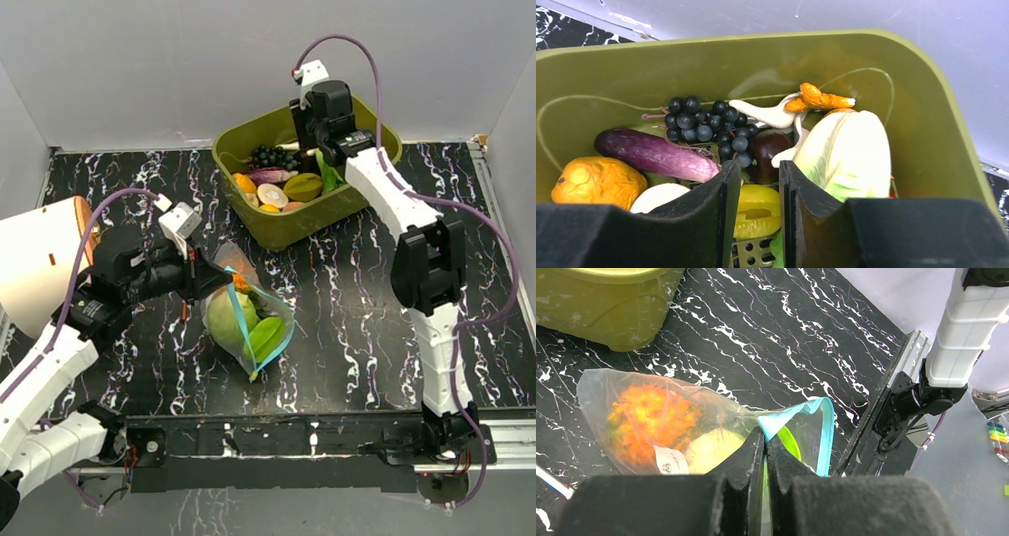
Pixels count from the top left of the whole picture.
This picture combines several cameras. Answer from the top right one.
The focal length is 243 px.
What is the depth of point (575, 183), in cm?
21.1
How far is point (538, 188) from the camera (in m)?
0.207
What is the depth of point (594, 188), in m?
0.218
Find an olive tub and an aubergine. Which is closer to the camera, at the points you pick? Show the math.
Olive tub: at (927, 128), depth: about 23.6 cm
Aubergine: at (650, 153), depth: about 26.6 cm
Depths: 23.6 < 26.6
Answer: olive tub
